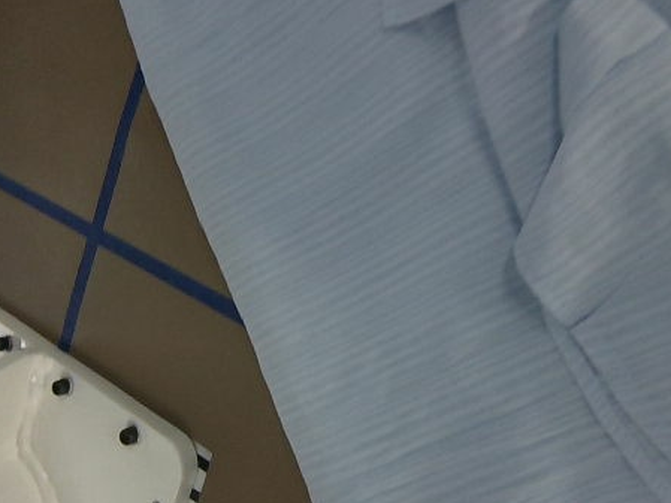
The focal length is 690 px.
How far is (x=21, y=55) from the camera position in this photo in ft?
1.460

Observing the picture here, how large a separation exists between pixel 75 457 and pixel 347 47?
0.286m

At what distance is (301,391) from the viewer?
35.0 centimetres

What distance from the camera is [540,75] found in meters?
0.302

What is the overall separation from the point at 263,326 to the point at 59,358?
0.486 ft

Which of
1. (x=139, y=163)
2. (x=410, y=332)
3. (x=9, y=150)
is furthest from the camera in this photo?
(x=9, y=150)

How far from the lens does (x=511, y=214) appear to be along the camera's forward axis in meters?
0.311

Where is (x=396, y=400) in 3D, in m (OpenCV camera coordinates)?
(0.029, 0.071, 0.331)

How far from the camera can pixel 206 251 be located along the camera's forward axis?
1.255ft

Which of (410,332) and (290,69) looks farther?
(290,69)

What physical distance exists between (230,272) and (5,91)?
222 mm

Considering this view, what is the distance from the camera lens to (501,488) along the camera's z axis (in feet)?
1.014

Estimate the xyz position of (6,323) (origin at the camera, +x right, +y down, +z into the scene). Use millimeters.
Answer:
(-214, 47, 440)

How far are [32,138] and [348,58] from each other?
23.0cm

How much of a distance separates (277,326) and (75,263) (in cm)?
15.5

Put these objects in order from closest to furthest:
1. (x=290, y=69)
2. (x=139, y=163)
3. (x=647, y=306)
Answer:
(x=647, y=306), (x=290, y=69), (x=139, y=163)

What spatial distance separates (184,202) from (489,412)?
0.651ft

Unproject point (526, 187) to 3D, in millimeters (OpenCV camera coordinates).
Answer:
(83, -28, 306)

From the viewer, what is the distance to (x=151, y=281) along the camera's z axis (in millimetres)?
400

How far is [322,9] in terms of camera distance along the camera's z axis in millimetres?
346

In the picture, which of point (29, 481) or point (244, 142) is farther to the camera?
point (29, 481)

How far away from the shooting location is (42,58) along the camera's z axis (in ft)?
1.432
